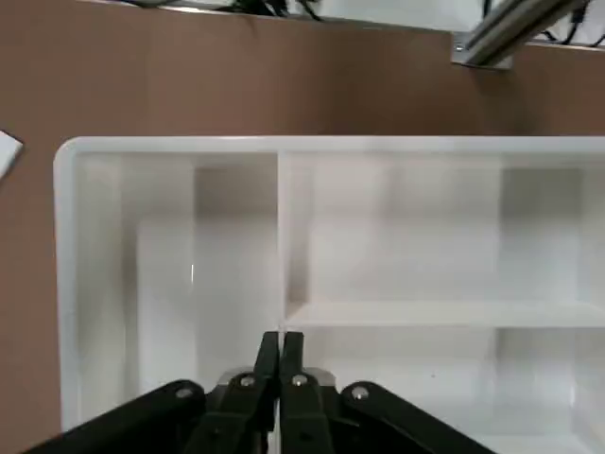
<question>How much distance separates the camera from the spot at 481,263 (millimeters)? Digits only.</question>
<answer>196</answer>
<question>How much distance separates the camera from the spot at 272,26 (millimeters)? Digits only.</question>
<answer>452</answer>
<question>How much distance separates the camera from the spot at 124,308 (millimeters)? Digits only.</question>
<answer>191</answer>
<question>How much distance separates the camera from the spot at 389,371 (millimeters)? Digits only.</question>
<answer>198</answer>
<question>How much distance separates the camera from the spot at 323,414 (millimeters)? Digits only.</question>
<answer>88</answer>
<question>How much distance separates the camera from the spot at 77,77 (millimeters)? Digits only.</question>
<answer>443</answer>
